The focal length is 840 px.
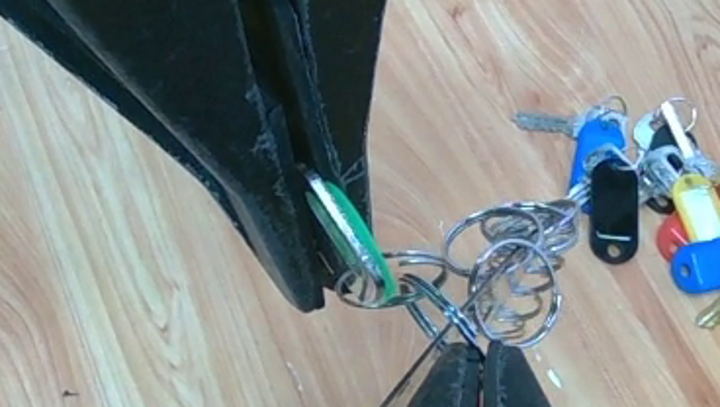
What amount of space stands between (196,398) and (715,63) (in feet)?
0.962

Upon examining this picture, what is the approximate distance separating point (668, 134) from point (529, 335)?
0.409ft

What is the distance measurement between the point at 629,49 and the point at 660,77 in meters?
0.021

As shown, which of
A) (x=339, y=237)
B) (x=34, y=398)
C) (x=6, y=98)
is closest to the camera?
(x=339, y=237)

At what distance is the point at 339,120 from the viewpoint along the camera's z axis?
11.9cm

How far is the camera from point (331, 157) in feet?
0.407

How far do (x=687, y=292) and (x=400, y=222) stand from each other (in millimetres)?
128

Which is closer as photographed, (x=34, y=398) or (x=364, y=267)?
(x=364, y=267)

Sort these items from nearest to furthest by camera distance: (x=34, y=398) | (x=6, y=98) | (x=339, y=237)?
(x=339, y=237), (x=34, y=398), (x=6, y=98)

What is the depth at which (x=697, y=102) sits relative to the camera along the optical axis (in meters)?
0.396

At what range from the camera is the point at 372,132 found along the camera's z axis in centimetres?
37.7

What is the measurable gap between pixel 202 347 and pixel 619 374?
0.165 meters

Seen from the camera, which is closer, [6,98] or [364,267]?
[364,267]

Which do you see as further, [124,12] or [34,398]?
[34,398]

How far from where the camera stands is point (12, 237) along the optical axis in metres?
0.344

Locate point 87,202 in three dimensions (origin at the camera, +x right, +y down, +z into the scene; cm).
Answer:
(-10.6, 0.0, 35.2)

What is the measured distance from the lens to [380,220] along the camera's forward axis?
356mm

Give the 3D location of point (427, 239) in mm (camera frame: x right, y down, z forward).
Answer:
(30, 15, 353)

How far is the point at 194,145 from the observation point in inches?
4.33

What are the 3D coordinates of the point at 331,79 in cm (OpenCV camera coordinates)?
(-0.3, -1.6, 11.2)

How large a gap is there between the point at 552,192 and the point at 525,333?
0.069 m

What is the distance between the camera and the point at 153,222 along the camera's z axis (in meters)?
0.350

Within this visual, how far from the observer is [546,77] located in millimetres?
397
